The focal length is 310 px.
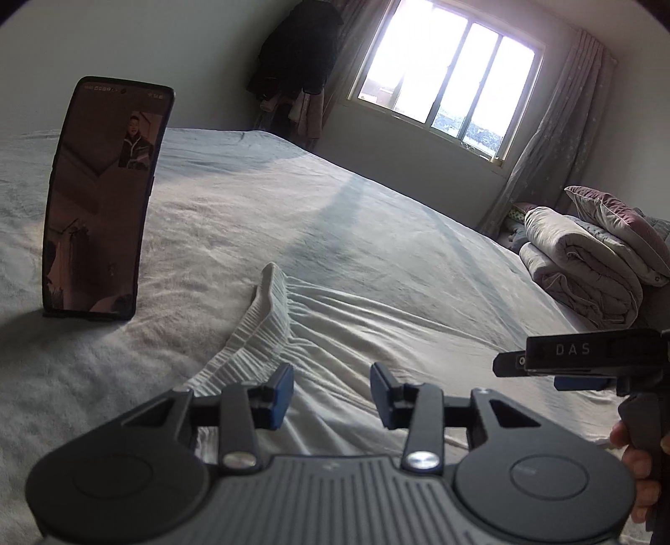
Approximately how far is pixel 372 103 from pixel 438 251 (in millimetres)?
2151

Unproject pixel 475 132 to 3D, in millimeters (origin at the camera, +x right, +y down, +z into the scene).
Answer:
(1223, -1369, 2171)

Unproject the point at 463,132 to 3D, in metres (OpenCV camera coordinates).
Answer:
(1.115, -1.359, 2.197)

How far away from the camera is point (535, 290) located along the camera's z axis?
82.1cm

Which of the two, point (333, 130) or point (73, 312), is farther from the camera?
point (333, 130)

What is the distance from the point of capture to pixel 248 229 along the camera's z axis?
0.384m

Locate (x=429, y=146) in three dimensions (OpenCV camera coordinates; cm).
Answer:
(79.3, -118.6, 221.2)

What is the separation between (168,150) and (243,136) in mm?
704

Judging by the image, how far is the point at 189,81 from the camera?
1.427 meters

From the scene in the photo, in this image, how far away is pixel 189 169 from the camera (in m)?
0.541

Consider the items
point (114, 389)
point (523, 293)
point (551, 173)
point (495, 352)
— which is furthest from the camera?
point (551, 173)

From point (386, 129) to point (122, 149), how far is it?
8.215ft

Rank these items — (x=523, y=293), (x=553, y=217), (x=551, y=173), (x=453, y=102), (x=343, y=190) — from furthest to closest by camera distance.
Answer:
(x=453, y=102)
(x=551, y=173)
(x=553, y=217)
(x=343, y=190)
(x=523, y=293)

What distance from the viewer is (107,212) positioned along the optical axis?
0.160 m

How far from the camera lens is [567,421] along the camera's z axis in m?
0.273

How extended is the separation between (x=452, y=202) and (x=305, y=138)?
4.225ft

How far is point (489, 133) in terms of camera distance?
2.139 m

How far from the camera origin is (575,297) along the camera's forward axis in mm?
855

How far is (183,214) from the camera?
0.354 meters

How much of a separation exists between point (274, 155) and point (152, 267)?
3.197 ft

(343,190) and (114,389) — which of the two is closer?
(114,389)

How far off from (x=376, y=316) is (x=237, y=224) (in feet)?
0.701

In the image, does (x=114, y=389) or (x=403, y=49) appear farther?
(x=403, y=49)
